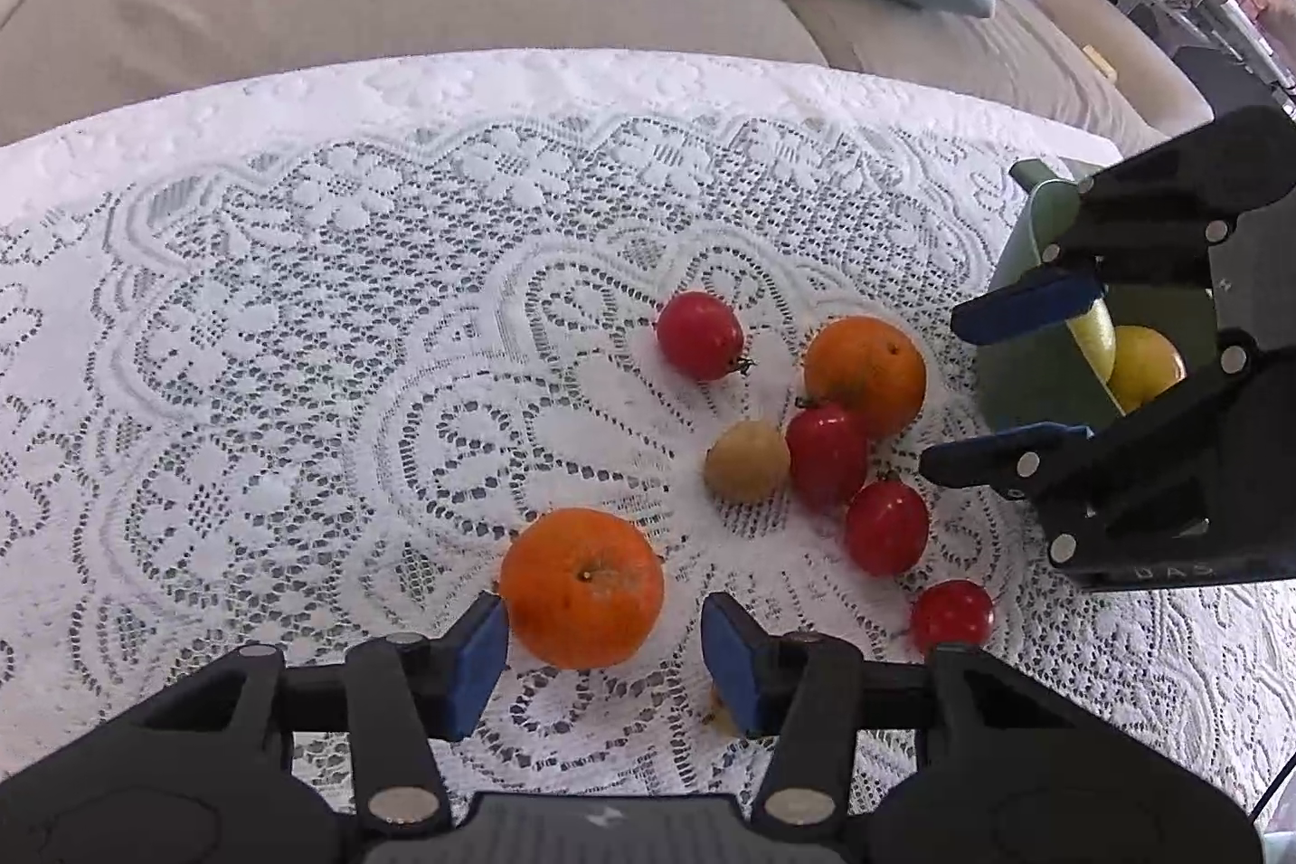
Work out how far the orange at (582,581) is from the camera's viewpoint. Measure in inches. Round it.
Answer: 6 inches.
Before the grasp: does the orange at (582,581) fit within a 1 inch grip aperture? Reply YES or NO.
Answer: NO.
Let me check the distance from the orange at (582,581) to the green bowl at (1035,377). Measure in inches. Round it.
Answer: 7 inches.
